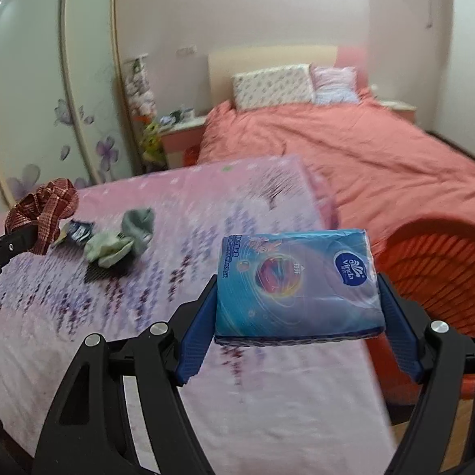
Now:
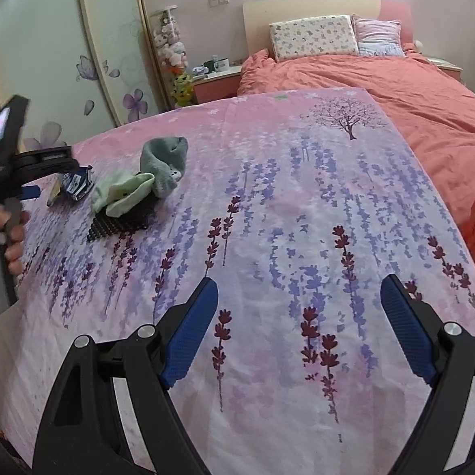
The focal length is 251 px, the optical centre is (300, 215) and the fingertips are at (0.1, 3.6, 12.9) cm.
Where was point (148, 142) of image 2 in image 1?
[126, 213]
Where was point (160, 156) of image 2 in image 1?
[135, 224]
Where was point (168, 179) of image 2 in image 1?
[143, 242]
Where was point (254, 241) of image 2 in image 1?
[197, 286]
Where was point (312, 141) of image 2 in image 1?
[242, 212]
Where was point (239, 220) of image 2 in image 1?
[189, 272]
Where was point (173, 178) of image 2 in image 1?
[145, 241]
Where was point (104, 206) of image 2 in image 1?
[96, 258]
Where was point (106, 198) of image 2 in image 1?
[98, 253]
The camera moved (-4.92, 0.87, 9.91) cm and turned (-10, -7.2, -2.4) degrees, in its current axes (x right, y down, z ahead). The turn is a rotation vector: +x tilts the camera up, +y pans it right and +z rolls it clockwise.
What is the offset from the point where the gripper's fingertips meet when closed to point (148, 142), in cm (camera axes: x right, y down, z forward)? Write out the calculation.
Same point in image 1: (126, 213)
Lens distortion: too large to triangulate
Estimated depth ~ 21.0 cm
Right of the camera ~ -15.2 cm
Down from the camera ~ -7.2 cm
Offset = (right, down, depth) - fingertips = (-15.2, -7.2, 21.0) - (0.1, 3.6, 12.9) = (-15.3, -10.8, 8.1) cm
Would closing now pinch that exact spot? no
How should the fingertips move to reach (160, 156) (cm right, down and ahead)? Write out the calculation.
Same point in image 1: (135, 224)
Lens distortion: too large to triangulate
Estimated depth ~ 21.8 cm
Right of the camera ~ -14.1 cm
Down from the camera ~ -5.9 cm
Offset = (right, down, depth) - fingertips = (-14.1, -5.9, 21.8) - (0.1, 3.6, 12.9) = (-14.2, -9.5, 8.9) cm
Would closing now pinch that exact spot? no
